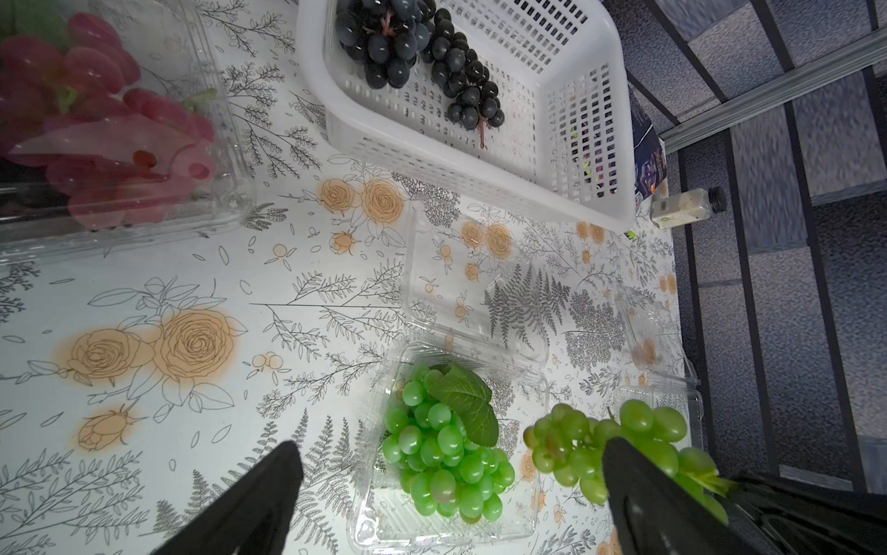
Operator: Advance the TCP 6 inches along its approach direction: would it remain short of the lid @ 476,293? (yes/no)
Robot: yes
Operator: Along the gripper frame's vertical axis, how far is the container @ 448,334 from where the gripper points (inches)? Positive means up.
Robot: -4.0
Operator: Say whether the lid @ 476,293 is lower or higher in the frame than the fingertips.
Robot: higher
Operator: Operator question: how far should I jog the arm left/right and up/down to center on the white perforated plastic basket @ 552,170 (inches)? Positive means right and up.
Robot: (5.5, 0.7)
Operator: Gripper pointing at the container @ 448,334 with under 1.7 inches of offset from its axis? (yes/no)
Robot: no
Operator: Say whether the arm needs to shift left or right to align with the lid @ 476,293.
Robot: right
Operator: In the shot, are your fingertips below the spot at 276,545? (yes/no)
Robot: no
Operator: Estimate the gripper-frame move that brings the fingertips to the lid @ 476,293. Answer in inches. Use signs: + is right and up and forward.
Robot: (1.2, -3.2, 9.1)
